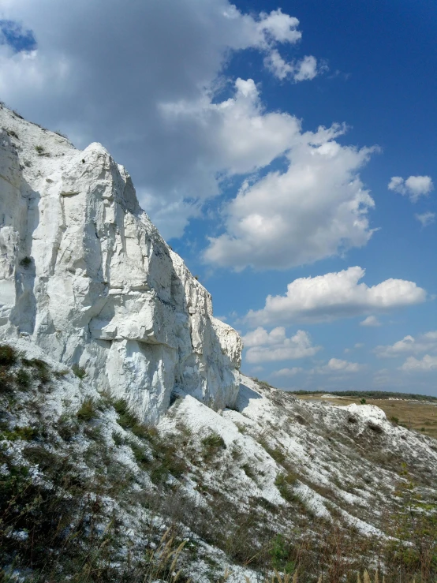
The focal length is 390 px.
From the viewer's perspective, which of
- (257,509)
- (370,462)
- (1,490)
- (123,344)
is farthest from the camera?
(370,462)

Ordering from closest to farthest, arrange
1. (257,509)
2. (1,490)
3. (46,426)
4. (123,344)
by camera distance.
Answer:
(1,490) → (46,426) → (257,509) → (123,344)

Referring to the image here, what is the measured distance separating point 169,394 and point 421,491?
45.8ft

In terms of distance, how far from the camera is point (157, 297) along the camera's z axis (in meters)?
13.4

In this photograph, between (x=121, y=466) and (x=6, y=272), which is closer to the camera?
(x=121, y=466)

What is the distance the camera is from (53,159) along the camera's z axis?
13.5 m

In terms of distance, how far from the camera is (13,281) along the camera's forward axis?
10211 millimetres

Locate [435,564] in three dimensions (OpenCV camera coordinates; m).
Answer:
(2.89, 3.64, 5.25)

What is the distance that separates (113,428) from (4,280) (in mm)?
4678

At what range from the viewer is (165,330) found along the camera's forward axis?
13297 millimetres

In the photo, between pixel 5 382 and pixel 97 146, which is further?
pixel 97 146

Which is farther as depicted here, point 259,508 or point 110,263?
point 110,263

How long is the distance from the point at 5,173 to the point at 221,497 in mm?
10452

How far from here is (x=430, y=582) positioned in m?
4.24

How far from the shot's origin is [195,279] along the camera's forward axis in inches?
799

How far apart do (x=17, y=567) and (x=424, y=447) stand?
32.1 m

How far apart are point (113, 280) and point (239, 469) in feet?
22.8

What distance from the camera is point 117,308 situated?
488 inches

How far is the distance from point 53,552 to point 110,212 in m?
10.1

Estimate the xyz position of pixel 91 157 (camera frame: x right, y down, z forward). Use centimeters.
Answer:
(-420, -444, 1305)

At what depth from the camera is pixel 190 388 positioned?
16047 mm

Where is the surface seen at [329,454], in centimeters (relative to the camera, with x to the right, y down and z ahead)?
(586, 863, 2083)

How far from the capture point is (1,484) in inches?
194
